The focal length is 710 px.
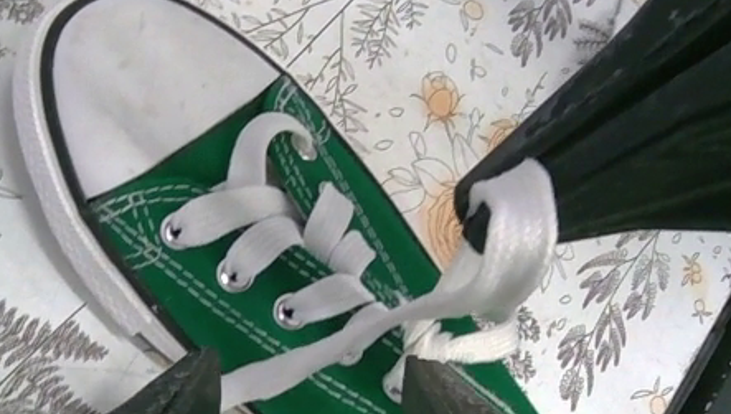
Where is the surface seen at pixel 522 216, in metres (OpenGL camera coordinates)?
(0.024, -0.002, -0.112)

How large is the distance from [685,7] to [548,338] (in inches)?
7.47

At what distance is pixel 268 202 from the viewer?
18.8 cm

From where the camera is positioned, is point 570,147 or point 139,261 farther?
point 139,261

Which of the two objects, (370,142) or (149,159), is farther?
(370,142)

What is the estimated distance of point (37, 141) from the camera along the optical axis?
0.614 ft

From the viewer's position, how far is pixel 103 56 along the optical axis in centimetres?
18.9

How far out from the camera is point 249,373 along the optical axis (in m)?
0.173

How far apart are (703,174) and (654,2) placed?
3.0 centimetres

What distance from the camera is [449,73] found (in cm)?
29.4

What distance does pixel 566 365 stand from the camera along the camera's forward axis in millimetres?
272

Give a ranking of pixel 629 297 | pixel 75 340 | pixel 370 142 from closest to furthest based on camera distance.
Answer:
pixel 75 340, pixel 370 142, pixel 629 297

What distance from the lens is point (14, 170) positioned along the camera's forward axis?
21.1cm

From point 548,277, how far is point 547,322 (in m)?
0.018

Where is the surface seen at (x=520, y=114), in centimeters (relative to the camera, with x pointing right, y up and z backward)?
(6.3, 3.7, -30.2)

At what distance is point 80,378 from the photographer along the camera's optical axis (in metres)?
0.199

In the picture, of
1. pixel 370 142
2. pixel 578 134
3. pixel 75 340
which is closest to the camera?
pixel 578 134

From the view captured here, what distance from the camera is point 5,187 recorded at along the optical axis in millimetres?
209

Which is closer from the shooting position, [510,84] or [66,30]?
[66,30]

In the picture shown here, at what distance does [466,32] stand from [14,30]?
0.565ft

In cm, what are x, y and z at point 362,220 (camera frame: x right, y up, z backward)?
(-0.1, -0.4, -21.2)

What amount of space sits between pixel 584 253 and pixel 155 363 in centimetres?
17.6

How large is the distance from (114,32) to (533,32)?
19.1 cm
